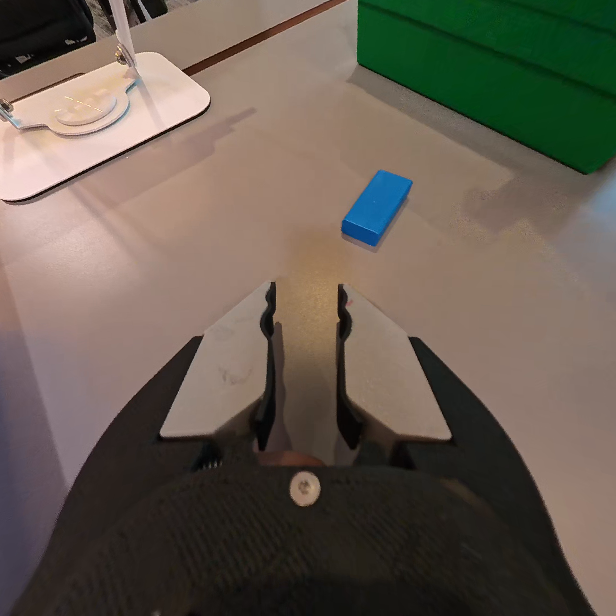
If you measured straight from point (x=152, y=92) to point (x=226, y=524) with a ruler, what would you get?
It's about 40.6 cm.
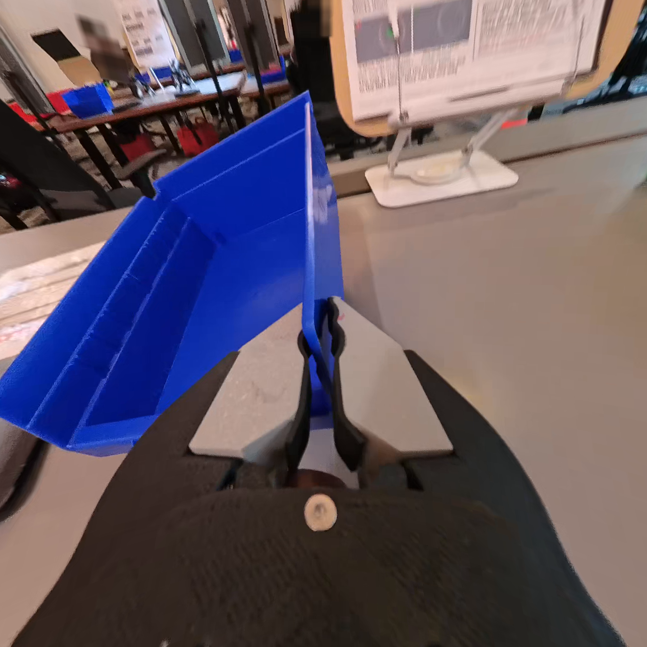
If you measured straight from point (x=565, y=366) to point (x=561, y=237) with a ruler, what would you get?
It's about 19.8 cm.
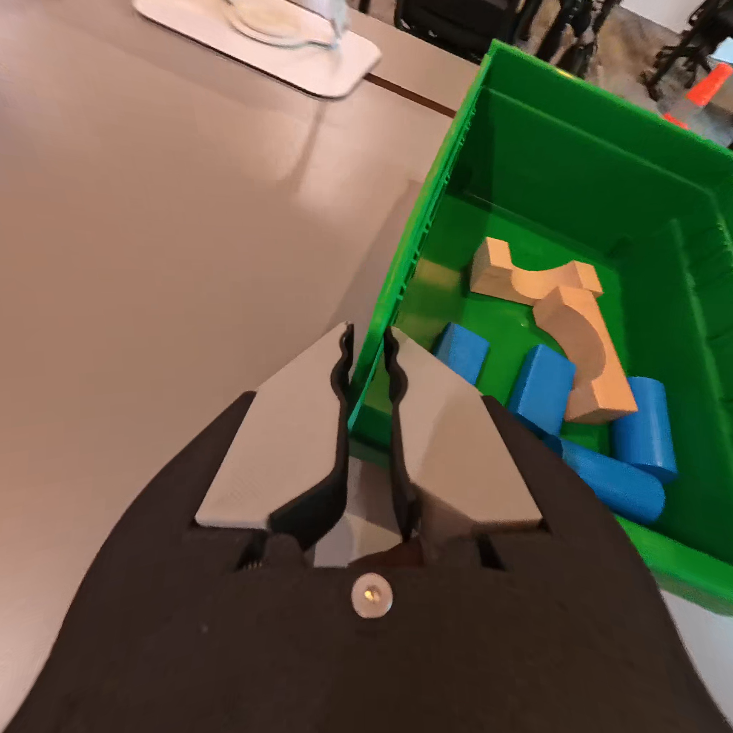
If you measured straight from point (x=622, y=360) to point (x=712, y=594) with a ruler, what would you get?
It's about 15.9 cm.
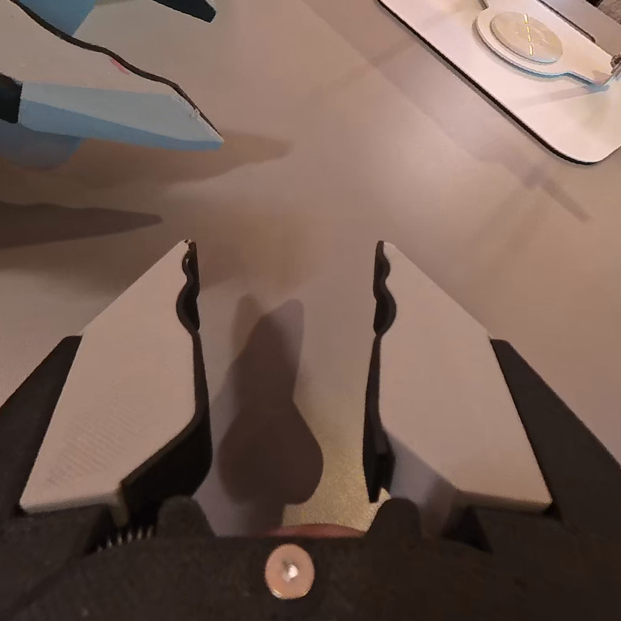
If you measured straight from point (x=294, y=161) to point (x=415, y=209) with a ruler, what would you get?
It's about 7.2 cm.
